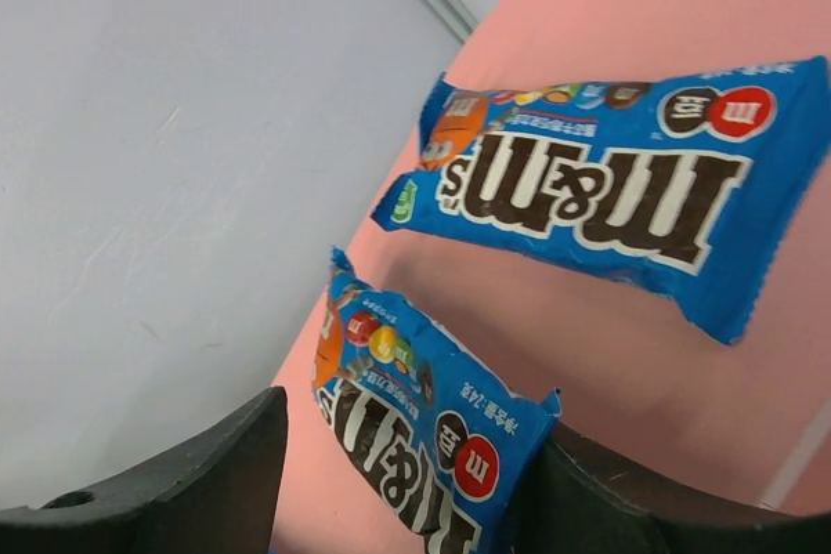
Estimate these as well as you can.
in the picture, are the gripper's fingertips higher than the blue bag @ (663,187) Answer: No.
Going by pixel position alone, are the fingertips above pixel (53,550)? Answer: Yes.
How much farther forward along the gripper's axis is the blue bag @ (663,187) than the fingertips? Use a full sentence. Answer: Along the gripper's pointing direction, the blue bag @ (663,187) lies ahead of the fingertips by 2.4 cm.
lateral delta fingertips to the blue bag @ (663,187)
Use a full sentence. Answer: Lining my fingers up with the blue bag @ (663,187) takes a sideways move of 6.4 cm to the right.
